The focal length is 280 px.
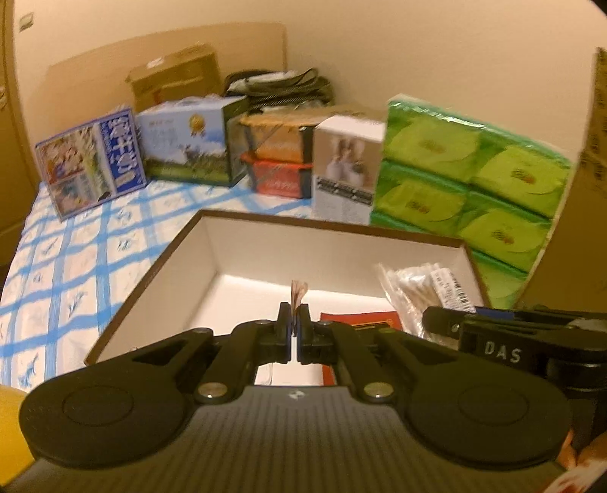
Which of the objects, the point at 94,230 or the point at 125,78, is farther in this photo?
the point at 125,78

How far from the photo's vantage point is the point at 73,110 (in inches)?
38.16

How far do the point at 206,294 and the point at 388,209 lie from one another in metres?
0.293

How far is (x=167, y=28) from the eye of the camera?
3.392 ft

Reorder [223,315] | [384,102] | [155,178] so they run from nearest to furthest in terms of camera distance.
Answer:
[223,315] → [155,178] → [384,102]

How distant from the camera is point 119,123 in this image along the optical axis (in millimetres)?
569

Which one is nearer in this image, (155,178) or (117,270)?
(117,270)

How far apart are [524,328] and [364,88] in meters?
1.221

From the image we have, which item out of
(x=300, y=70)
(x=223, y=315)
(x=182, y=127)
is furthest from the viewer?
(x=300, y=70)

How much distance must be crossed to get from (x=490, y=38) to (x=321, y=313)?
0.921 m

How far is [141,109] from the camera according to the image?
105.6cm

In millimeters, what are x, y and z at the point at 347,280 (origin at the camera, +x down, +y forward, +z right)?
(55, 376, 69)

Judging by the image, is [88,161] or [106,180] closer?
[88,161]

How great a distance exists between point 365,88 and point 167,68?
880 mm

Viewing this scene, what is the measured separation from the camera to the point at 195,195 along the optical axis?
642 mm

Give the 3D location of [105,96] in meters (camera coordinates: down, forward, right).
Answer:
(-0.713, 1.029, -0.945)

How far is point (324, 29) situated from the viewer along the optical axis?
1.106m

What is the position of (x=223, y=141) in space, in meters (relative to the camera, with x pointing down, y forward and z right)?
(-0.221, 0.596, -0.163)

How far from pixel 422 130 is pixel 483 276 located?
223mm

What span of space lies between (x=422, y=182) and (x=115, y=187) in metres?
0.714

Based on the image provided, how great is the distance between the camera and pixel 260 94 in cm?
108.9

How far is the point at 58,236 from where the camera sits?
51.1cm

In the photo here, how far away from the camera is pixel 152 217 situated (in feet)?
1.853
